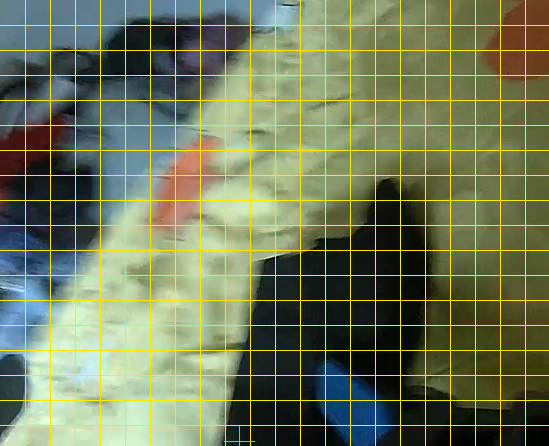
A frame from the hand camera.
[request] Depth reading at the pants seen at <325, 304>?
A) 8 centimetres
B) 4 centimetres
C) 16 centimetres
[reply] C
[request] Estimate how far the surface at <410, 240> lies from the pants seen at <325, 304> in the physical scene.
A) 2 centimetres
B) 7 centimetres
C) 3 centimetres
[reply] C
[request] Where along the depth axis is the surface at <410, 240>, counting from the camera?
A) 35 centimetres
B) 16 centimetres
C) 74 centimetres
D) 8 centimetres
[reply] B
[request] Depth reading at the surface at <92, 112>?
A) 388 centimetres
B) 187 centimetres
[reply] B
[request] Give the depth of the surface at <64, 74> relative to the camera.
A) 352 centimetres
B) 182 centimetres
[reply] B
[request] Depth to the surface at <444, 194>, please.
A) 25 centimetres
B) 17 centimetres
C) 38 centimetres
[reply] B
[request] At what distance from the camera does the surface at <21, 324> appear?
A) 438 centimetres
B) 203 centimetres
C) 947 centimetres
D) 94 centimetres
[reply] D
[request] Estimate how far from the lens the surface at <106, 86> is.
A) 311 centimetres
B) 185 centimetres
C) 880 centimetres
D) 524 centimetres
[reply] B
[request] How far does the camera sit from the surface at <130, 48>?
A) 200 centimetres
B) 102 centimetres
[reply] A
